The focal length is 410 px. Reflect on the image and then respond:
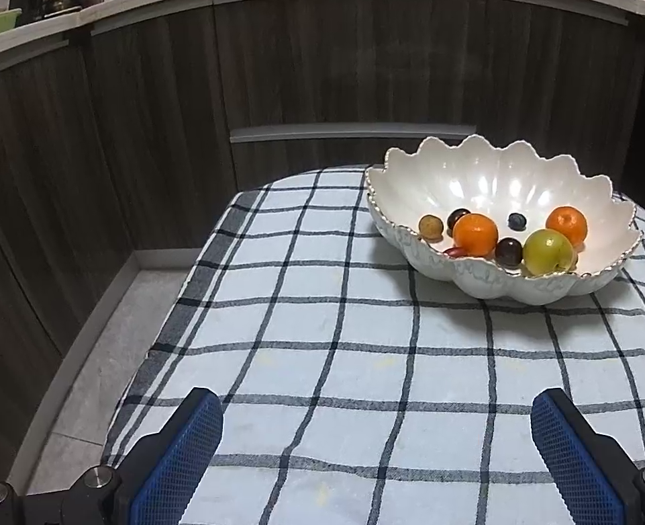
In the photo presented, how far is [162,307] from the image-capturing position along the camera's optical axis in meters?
1.08

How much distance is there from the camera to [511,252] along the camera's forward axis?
35.5 centimetres

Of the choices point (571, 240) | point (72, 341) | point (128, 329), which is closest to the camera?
point (571, 240)

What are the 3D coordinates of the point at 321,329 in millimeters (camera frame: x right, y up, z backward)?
(-1, -54, -328)

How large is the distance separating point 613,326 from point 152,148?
1.03 m

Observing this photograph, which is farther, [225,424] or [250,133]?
[250,133]

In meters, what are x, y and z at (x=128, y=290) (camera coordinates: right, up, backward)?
(-0.590, -0.077, -1.150)

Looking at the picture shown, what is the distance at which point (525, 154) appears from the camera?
17.99 inches

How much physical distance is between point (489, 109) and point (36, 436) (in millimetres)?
1244

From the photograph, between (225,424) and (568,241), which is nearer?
(225,424)

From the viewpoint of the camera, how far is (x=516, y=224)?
1.337 ft

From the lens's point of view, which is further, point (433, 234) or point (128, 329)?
point (128, 329)

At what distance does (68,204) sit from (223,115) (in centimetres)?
43.2

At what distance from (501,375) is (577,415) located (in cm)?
20.6

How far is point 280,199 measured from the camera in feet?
1.66

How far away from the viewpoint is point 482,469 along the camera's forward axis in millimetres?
214

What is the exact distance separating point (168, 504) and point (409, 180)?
42.8cm

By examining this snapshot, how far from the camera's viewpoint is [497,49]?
0.74 meters

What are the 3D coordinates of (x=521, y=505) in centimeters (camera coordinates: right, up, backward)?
(11.2, -14.2, -18.9)

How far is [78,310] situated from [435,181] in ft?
2.93

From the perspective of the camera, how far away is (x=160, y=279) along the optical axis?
46.39 inches

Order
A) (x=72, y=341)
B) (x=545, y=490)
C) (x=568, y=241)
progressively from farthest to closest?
(x=72, y=341)
(x=568, y=241)
(x=545, y=490)

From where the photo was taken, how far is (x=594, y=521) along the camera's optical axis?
2.27 inches
